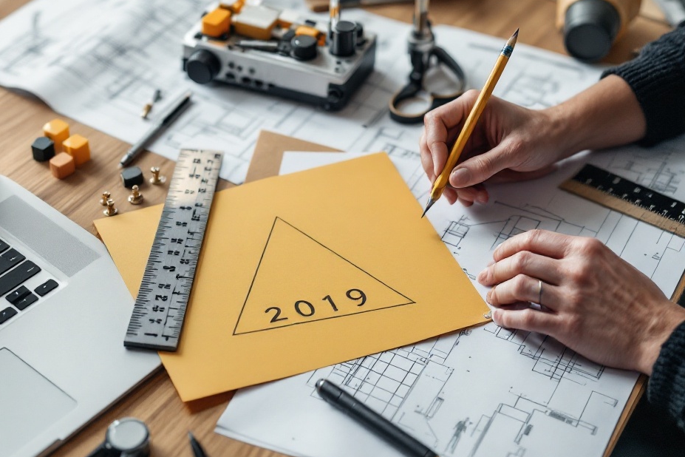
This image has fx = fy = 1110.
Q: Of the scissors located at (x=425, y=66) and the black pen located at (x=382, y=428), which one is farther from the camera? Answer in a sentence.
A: Depth comparison of the black pen located at (x=382, y=428) and the scissors located at (x=425, y=66): the farther is the scissors.
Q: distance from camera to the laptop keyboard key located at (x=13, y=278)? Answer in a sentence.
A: In this image, the depth of the laptop keyboard key located at (x=13, y=278) is roughly 744 mm.
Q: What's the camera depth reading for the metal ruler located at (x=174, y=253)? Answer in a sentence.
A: The estimated depth of the metal ruler located at (x=174, y=253) from the camera is 772 mm.
